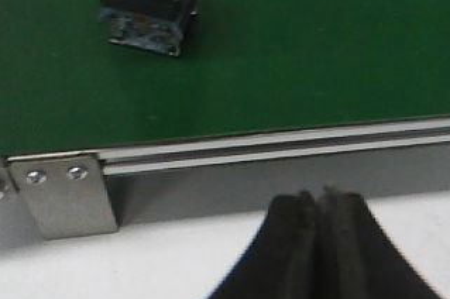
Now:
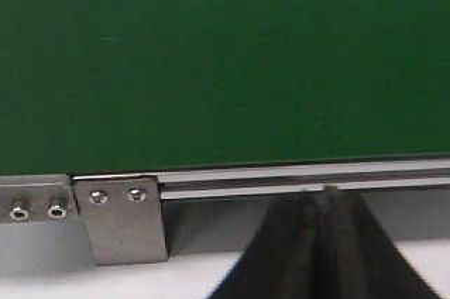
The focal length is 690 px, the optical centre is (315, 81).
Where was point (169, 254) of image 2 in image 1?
[119, 225]
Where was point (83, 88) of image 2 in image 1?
[15, 60]
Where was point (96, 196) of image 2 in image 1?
[34, 176]
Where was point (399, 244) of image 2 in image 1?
hidden
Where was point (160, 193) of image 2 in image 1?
[102, 170]
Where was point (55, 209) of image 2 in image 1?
out of view
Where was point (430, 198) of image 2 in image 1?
[386, 155]
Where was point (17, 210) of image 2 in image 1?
out of view
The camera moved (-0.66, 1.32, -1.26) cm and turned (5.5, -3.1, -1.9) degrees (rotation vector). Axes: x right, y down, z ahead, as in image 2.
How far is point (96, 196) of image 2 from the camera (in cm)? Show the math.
Match in image 1: (34, 176)
Lens distortion: small
Without the rotation = (34, 176) rotated by (-5.5, 3.1, 1.9) degrees = (68, 233)
Disparity in y = 233 - 196 = 37 px
Pixels from centre = 233 - 81 = 152 px
Depth = (focal length * move down - pixels from centre * move ahead) / disparity = (690 * 1.32 - 152 * (-1.26)) / 37 = (910.8 - (-191.52)) / 37 = 1102.32 / 37 = 29.8 cm
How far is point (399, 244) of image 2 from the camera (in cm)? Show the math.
Match in image 1: hidden, so can't triangulate
Depth by eye ≈ 35.5 cm
